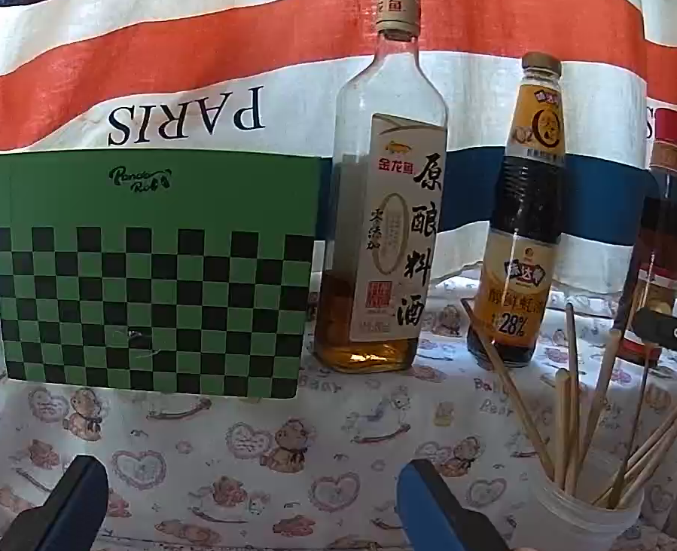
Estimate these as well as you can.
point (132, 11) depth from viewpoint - 9.7 inches
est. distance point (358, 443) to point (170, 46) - 12.1 inches
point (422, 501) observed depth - 3.9 inches
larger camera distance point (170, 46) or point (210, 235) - Point (170, 46)
